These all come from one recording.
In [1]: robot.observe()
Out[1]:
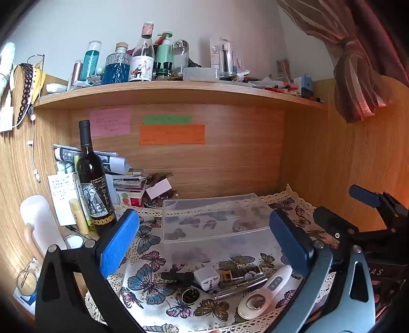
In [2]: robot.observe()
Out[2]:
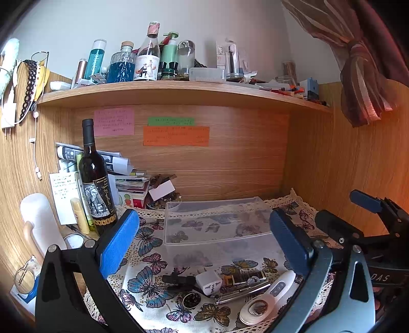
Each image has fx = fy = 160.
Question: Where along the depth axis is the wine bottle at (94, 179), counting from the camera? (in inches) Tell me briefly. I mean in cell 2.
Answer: Somewhere near 10.6 in.

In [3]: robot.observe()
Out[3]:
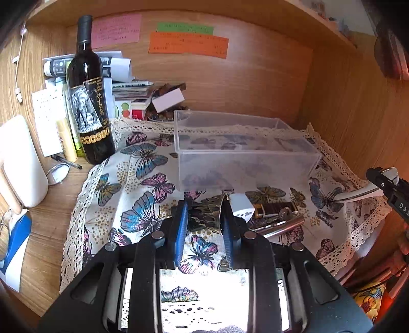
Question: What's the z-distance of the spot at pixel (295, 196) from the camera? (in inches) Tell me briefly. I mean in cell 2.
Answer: About 18.9 in from the camera.

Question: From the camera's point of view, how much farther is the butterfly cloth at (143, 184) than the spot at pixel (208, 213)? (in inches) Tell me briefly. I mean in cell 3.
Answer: It's 4.1 in farther away.

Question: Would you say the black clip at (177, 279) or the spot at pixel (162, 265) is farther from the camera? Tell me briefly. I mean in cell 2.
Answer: The spot at pixel (162, 265) sits farther back.

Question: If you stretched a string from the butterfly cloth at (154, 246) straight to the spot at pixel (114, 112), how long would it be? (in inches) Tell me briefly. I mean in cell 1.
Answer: It's about 15.6 in.

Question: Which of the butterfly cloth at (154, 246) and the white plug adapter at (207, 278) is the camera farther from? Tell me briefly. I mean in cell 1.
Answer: The butterfly cloth sits farther back.

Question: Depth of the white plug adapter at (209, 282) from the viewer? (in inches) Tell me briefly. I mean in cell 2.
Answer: Looks like 7.7 in.

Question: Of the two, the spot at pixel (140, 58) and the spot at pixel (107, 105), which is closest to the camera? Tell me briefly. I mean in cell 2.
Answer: The spot at pixel (140, 58) is in front.

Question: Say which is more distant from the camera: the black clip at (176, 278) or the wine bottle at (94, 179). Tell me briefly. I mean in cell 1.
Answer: I'd go with the wine bottle.

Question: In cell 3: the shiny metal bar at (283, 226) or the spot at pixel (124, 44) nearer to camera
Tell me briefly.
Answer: The shiny metal bar at (283, 226) is closest.

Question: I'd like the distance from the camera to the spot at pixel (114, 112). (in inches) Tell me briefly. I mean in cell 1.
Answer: Depth: 16.0 in.

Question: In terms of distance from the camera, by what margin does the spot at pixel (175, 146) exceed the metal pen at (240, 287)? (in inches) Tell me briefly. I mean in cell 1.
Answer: By about 11.2 in.

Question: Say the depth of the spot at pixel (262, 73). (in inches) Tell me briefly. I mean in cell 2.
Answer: It's 19.0 in away.

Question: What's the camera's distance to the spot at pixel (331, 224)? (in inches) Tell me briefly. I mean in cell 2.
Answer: I'd say 3.5 in.

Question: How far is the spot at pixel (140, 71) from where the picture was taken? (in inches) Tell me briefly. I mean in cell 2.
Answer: Depth: 9.5 in.

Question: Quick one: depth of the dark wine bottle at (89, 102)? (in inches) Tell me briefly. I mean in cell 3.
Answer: The camera is 7.5 in from the dark wine bottle at (89, 102).

